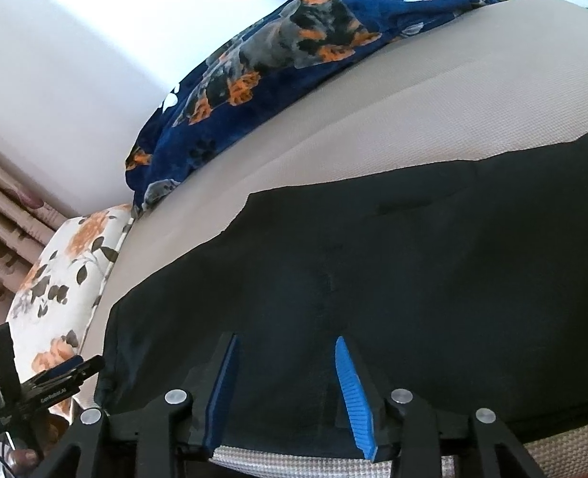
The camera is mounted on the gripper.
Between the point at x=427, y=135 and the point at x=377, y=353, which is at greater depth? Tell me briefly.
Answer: the point at x=427, y=135
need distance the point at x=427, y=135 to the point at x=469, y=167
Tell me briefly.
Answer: About 68 mm apart.
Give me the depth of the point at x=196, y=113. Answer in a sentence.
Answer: Its depth is about 509 mm.
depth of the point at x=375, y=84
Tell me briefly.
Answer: Roughly 343 mm from the viewpoint.
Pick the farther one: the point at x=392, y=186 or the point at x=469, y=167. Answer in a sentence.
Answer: The point at x=392, y=186 is more distant.
